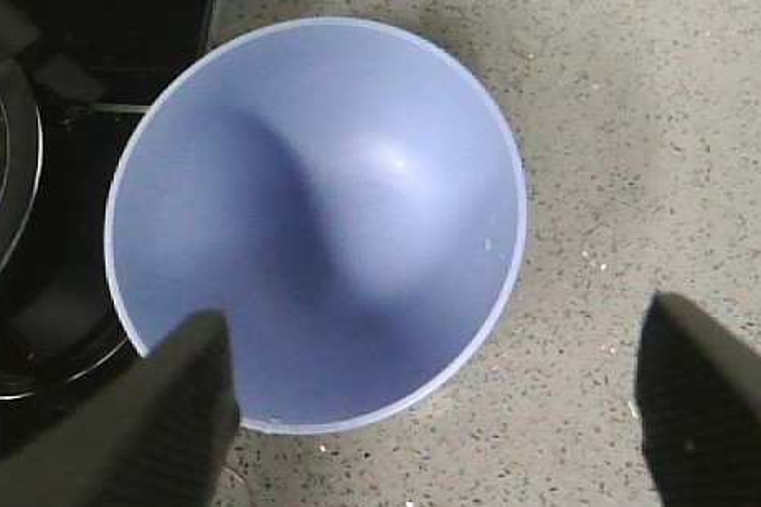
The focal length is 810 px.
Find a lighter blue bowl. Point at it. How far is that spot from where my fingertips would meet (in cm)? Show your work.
Where the fingertips would meet: pixel (443, 360), depth ≈ 11.7 cm
Lighter blue bowl: pixel (321, 187), depth ≈ 34.8 cm
Ahead = object depth - fingertip depth = 34.8 - 11.7 = 23.1 cm
Right of the fingertips ≈ -5.2 cm
Down from the fingertips ≈ -1.2 cm
Distance = √(ahead² + right² + down²) = √(23.1² + (-5.2)² + (-1.2)²) = 23.7 cm
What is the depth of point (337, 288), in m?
0.33
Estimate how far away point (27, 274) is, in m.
0.35
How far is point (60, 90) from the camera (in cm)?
38.0
